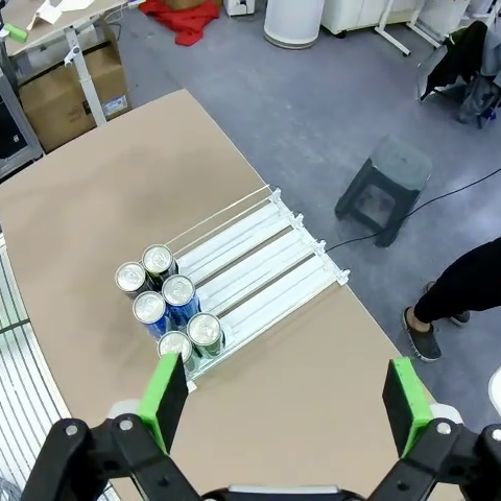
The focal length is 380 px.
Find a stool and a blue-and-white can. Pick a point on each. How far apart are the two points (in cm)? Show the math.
Stool: pixel (399, 169), depth ≈ 149.9 cm
Blue-and-white can: pixel (150, 310), depth ≈ 55.2 cm
Offset in the image plane ≈ 84.0 cm
Depth offset = 149.9 − 55.2 = 94.7 cm
Straight-line distance = √(offset in the image plane² + depth offset²) = √(84.0² + 94.7²) = 126.6 cm
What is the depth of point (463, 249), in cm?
187.9
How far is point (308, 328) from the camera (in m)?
0.711
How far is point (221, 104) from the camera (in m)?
2.067
